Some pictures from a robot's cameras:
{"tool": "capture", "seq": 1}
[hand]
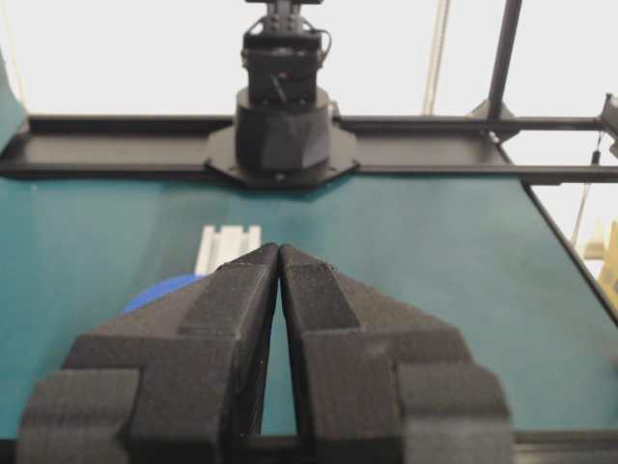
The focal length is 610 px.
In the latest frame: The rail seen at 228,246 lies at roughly 0.668 meters from the camera.
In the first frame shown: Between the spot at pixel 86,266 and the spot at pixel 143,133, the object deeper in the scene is the spot at pixel 143,133.
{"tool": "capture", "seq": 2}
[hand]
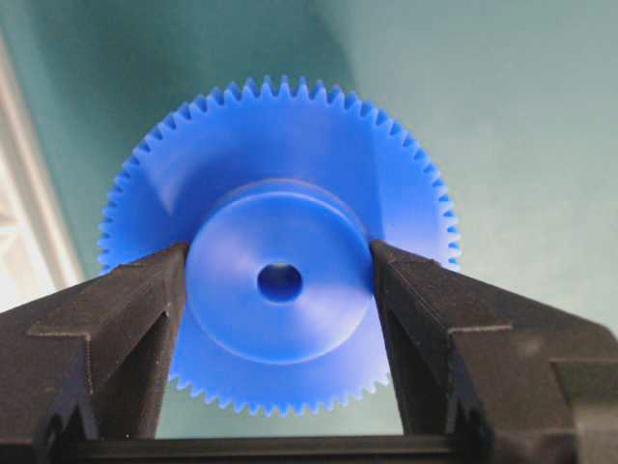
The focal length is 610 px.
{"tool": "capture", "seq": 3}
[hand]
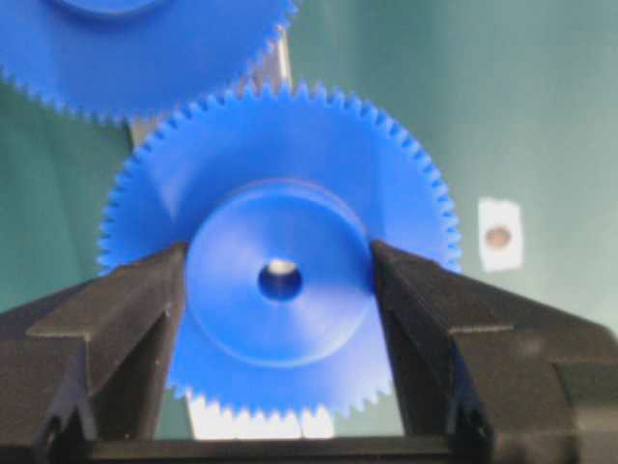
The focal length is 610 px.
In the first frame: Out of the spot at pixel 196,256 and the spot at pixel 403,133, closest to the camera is the spot at pixel 196,256.
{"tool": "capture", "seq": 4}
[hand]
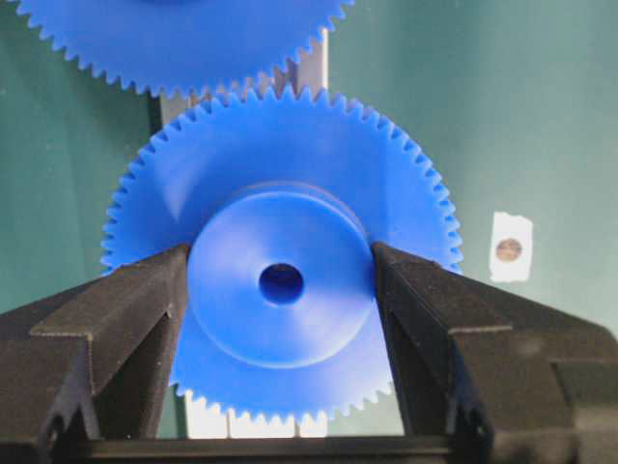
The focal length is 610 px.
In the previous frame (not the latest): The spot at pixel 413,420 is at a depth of 0.132 meters.
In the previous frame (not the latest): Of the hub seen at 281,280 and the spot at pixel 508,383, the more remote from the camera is the hub seen at 281,280.
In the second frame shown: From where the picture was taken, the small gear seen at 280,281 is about 0.167 meters away.
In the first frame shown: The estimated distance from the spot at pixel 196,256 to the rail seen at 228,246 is 0.036 meters.
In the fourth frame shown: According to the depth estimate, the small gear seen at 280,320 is 0.160 meters from the camera.
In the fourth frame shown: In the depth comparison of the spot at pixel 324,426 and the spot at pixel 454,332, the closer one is the spot at pixel 454,332.
